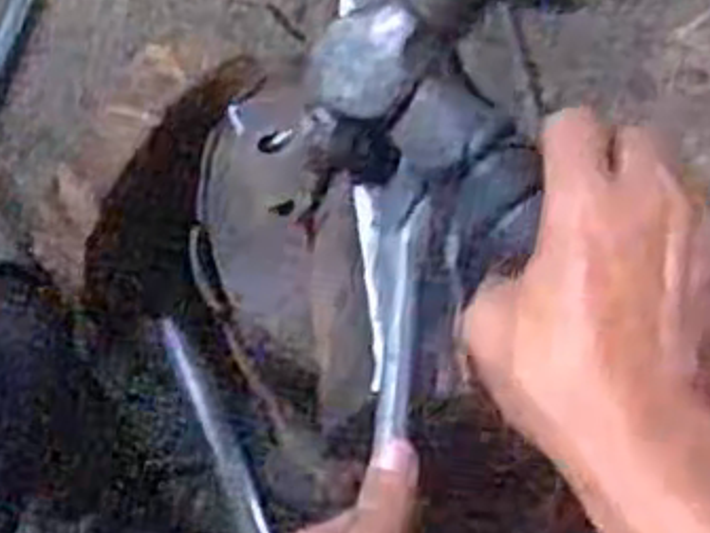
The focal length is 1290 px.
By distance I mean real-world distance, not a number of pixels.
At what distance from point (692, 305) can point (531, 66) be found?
0.538m

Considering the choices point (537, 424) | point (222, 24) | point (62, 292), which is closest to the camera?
point (537, 424)

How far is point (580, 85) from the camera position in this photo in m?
0.944

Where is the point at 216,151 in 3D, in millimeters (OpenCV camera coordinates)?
(-78, -64, 723)

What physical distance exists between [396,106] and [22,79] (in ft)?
1.563

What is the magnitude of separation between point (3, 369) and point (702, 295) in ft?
1.755

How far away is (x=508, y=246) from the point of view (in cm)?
47.9

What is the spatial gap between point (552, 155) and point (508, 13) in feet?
1.702

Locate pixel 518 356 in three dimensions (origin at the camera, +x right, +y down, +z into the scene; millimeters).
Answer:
(54, 30, 431)

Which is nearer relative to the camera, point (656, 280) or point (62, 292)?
point (656, 280)

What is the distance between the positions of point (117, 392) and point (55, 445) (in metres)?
0.053

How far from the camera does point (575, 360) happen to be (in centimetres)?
42.1

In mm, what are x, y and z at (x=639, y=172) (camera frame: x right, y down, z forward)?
(95, -31, 447)

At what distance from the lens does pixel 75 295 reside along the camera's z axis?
33.36 inches

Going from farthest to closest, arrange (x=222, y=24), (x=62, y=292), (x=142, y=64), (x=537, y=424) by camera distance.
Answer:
(x=222, y=24)
(x=62, y=292)
(x=142, y=64)
(x=537, y=424)

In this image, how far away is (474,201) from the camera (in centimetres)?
47.9

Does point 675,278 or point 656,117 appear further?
point 656,117

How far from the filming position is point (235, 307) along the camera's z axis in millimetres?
720

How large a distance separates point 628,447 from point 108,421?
1.699 feet

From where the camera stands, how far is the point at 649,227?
42.8cm

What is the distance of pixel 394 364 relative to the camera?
0.510 meters

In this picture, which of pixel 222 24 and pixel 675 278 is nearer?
pixel 675 278

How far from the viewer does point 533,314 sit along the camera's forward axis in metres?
0.435
